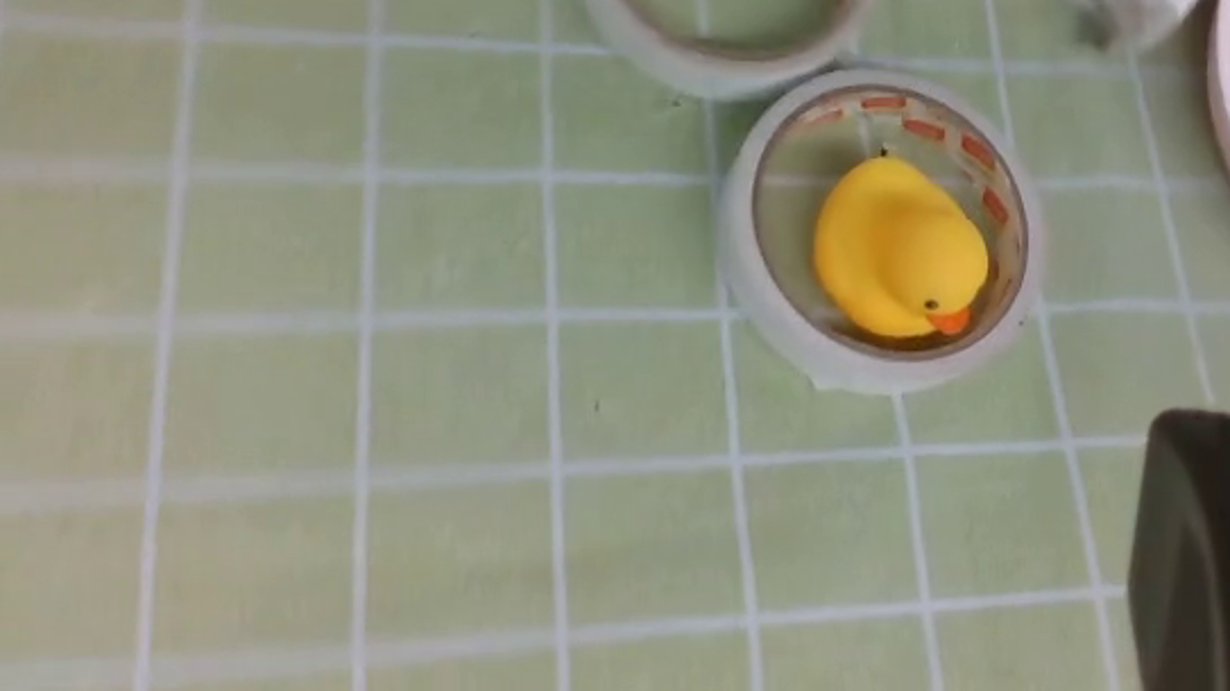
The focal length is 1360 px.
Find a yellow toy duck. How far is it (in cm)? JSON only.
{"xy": [902, 261], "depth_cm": 35.9}
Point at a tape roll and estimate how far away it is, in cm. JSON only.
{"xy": [696, 66], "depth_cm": 38.5}
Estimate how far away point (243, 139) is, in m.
0.37
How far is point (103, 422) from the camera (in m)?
0.33
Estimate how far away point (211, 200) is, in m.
0.36
